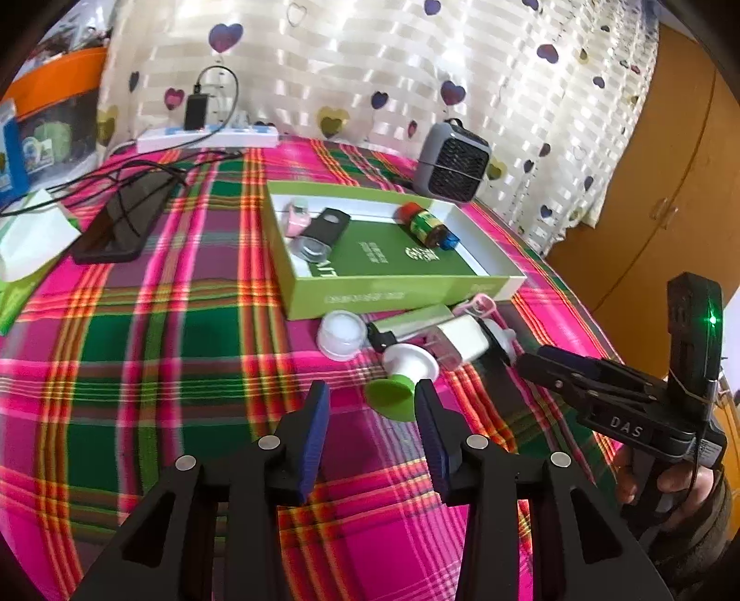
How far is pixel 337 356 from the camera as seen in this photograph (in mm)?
165

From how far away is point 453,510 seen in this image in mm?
123

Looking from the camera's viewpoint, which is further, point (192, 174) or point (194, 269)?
point (192, 174)

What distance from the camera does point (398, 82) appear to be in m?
0.45

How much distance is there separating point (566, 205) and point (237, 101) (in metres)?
1.02

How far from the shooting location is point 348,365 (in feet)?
0.56

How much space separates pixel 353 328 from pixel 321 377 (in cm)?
3.4

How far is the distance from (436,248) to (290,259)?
19.3 cm

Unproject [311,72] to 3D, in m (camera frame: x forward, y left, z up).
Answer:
(0.390, 0.111, 0.460)

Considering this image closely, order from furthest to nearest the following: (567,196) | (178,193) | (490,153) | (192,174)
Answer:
1. (567,196)
2. (490,153)
3. (192,174)
4. (178,193)

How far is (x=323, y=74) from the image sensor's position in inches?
15.82

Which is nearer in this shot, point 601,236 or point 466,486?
point 466,486

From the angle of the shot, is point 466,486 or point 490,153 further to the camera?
point 490,153

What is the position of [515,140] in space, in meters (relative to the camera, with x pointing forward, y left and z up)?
(0.612, -0.408, 0.487)

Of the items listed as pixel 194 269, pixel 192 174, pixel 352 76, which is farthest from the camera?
pixel 352 76

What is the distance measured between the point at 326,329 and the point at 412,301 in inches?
3.08

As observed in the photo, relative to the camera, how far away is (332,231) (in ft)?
0.73

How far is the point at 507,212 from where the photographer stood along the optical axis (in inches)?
31.45

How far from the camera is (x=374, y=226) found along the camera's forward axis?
295 mm

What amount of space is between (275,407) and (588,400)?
169 millimetres

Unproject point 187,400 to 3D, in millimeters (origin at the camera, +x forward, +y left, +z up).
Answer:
(120, 94, -44)

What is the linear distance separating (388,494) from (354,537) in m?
0.03

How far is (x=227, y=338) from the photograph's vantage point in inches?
6.06
